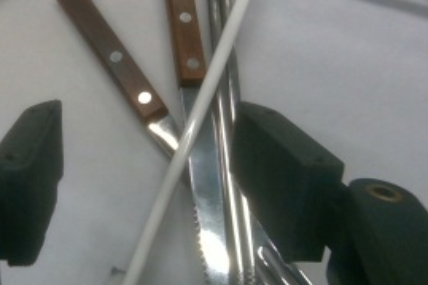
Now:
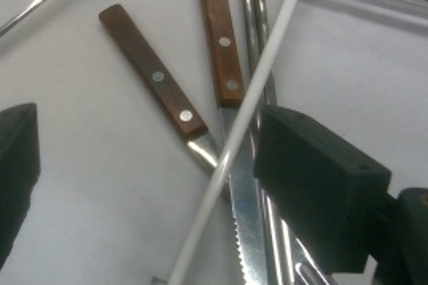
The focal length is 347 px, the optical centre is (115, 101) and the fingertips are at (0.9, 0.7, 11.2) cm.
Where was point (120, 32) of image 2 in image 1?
[76, 10]
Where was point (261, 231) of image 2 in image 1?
[222, 216]
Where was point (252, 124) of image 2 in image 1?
[214, 104]
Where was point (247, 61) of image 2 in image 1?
[209, 38]
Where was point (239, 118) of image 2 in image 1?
[199, 98]
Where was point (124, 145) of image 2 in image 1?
[82, 131]
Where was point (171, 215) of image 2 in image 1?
[131, 203]
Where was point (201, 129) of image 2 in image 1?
[161, 111]
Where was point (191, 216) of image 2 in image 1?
[151, 201]
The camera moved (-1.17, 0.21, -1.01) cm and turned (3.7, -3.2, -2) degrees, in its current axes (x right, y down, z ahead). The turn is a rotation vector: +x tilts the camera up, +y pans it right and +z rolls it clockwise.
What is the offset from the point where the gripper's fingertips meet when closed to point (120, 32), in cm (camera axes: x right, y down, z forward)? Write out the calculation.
Same point in image 1: (76, 10)
Lens distortion: small
Corrected for the turn = (76, 10) rotated by (-3.7, 3.2, 2) degrees = (99, 33)
Disparity in x = 99 - 120 = -21 px
Pixels from centre = 99 - 115 = -16 px
Depth = (focal length · move right - pixels from centre · move ahead) / disparity = (347 · (-1.17) - (-16) · (-1.01)) / (-21) = (-405.99 - 16.16) / (-21) = -422.15 / (-21) = 20.1 cm
Right of the camera = (x - centre x) · depth / focal length = (120 - 115) · 20.1 / 347 = 0.3 cm
Down from the camera = (y - centre y) · depth / focal length = (32 - 101) · 20.1 / 347 = -4.0 cm
From the fingertips = (right, down, depth) - fingertips = (0.3, -4.0, 20.1) - (0.9, 0.7, 11.2) = (-0.6, -4.7, 8.9) cm
Is that point where the fingertips would close? no
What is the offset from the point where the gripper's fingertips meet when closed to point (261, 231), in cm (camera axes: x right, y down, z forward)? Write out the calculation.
Same point in image 1: (222, 216)
Lens distortion: small
Corrected for the turn = (222, 216) rotated by (-3.7, 3.2, 2) degrees = (242, 248)
Disparity in x = 242 - 261 = -19 px
Pixels from centre = 242 - 115 = 127 px
Depth = (focal length · move right - pixels from centre · move ahead) / disparity = (347 · (-1.17) - 127 · (-1.01)) / (-19) = (-405.99 - (-128.27)) / (-19) = -277.72 / (-19) = 14.6 cm
Right of the camera = (x - centre x) · depth / focal length = (261 - 115) · 14.6 / 347 = 6.1 cm
Down from the camera = (y - centre y) · depth / focal length = (231 - 101) · 14.6 / 347 = 5.5 cm
From the fingertips = (right, down, depth) - fingertips = (6.1, 5.5, 14.6) - (0.9, 0.7, 11.2) = (5.2, 4.8, 3.4) cm
Is that point where the fingertips would close? no
